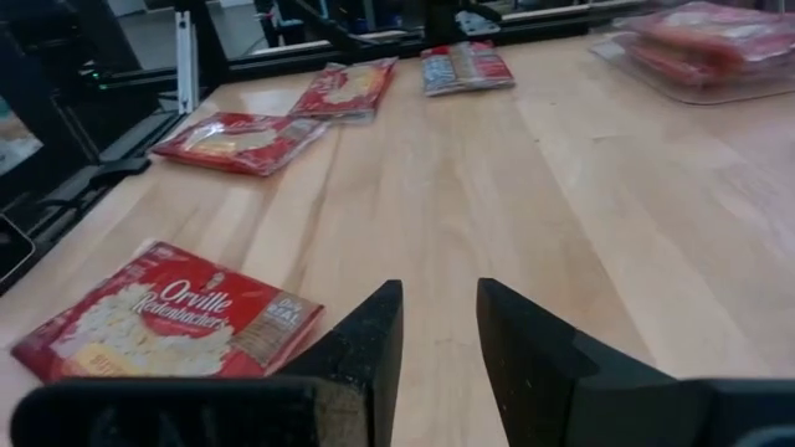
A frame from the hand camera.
> If the red wrapper @ (x=180, y=318) were slid sideways to the nearer side edge of the photo, which edge would it reach, right or left?
[A] right
[B] left
[B] left
> If a tool must reach the red wrapper @ (x=180, y=318) from the side facing the top red popcorn packet @ (x=340, y=98), is that left or right, from the camera's view?
[A] right
[B] left
[A] right
> From the camera's view, does the top red popcorn packet @ (x=340, y=98) add to the count of things on the gripper's right side?
[A] no
[B] yes
[A] no
> In OpenGL-style texture coordinates with v = 0 at the bottom of the image, which has the smaller v, the red wrapper @ (x=180, y=318) or the top red popcorn packet @ (x=340, y=98)?
[A] the red wrapper
[B] the top red popcorn packet
[A] the red wrapper
> If objects in the photo were listed from top to bottom, which of the red wrapper @ (x=180, y=318) or the top red popcorn packet @ (x=340, y=98) would come later?
[A] the top red popcorn packet
[B] the red wrapper
[B] the red wrapper
> If the camera fired its flash, would the top red popcorn packet @ (x=340, y=98) catch more of that light than the red wrapper @ (x=180, y=318)?
[A] no
[B] yes
[A] no
